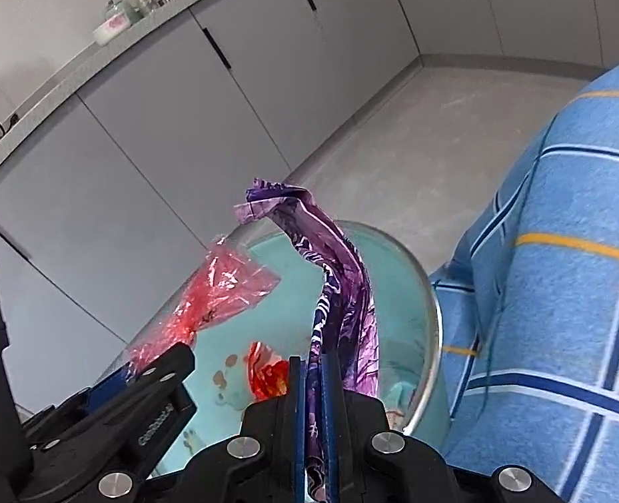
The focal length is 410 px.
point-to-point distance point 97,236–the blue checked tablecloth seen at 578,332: 1119mm.
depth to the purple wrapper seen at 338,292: 153mm.
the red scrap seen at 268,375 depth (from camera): 351mm.
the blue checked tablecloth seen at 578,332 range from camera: 154mm.
